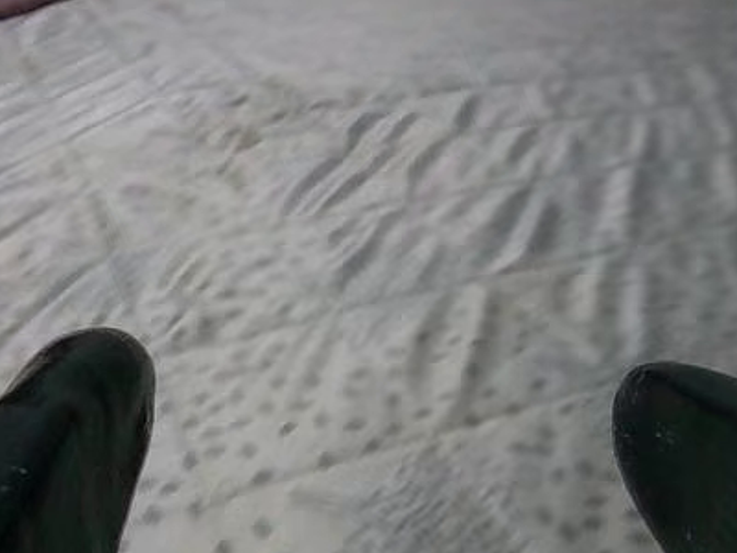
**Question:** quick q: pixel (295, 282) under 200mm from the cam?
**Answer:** no

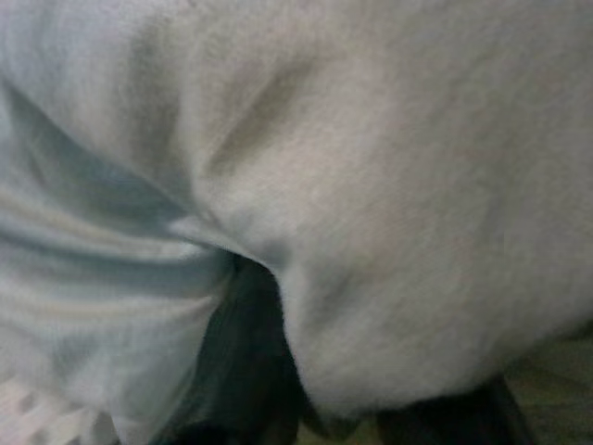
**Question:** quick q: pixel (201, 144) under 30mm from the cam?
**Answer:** no

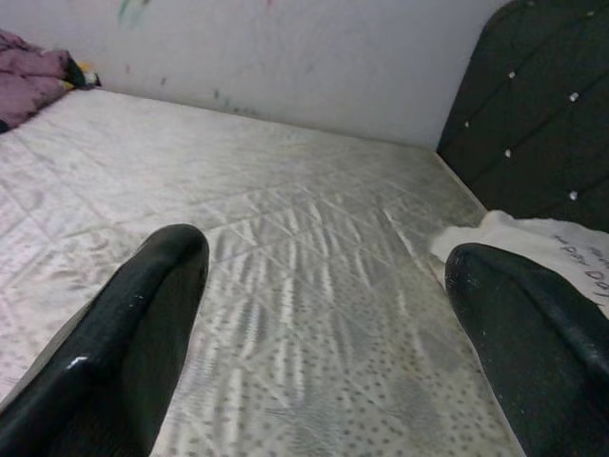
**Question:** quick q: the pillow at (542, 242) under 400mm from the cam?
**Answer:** no

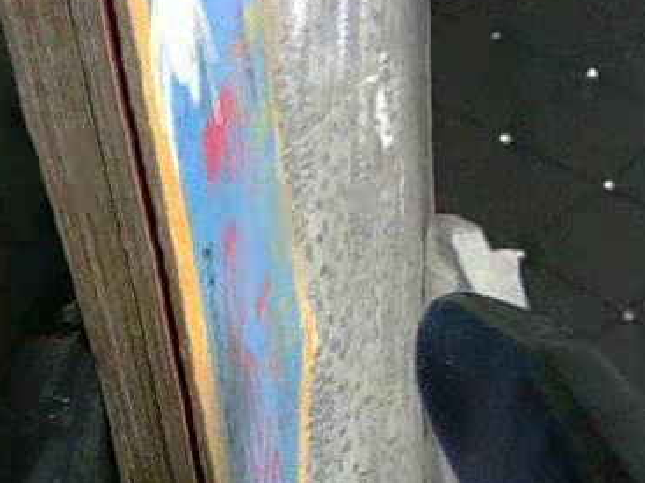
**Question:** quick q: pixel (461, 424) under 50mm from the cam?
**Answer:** no

